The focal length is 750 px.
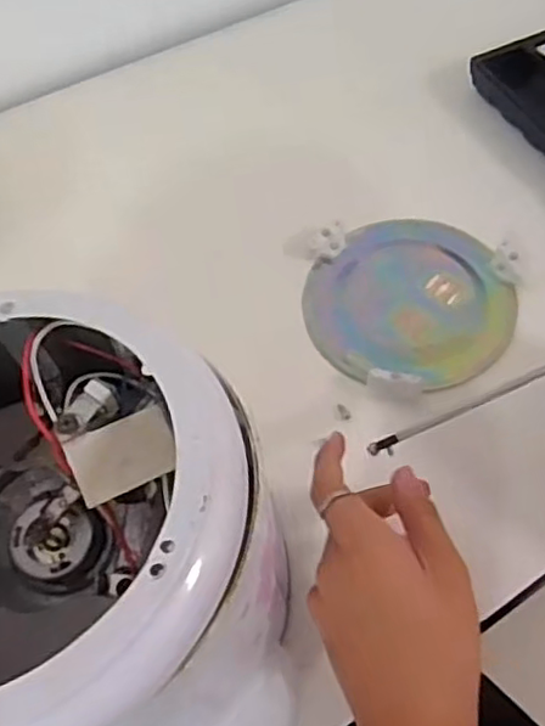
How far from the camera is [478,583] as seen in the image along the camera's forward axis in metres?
0.443

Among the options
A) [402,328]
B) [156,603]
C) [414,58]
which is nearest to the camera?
[156,603]

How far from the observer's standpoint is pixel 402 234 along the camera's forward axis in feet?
1.906

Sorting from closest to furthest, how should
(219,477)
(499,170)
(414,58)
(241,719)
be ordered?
(219,477), (241,719), (499,170), (414,58)

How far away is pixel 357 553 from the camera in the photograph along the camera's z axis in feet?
1.218

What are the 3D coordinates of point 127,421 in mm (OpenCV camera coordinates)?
(-65, 26, 361)

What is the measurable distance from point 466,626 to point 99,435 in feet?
0.652

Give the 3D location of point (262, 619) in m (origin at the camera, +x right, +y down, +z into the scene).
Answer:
(-0.002, 0.127, 0.381)

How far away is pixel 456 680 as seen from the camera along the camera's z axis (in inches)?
13.87

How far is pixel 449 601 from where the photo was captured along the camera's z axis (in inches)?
14.38

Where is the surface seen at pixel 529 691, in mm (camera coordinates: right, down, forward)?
(304, 383, 855)

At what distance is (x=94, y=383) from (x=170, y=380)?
50 millimetres

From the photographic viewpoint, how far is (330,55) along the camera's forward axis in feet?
2.535

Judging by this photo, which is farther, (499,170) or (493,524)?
(499,170)

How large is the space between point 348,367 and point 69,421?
222 mm

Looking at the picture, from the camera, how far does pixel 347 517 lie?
37.9 centimetres

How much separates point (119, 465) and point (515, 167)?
45.6cm

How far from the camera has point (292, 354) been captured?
0.586 m

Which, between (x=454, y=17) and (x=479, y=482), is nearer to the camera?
(x=479, y=482)

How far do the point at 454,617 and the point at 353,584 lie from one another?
0.052 metres

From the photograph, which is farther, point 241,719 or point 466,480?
point 466,480

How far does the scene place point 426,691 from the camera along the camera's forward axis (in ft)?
1.139

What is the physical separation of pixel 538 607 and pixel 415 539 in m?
0.566
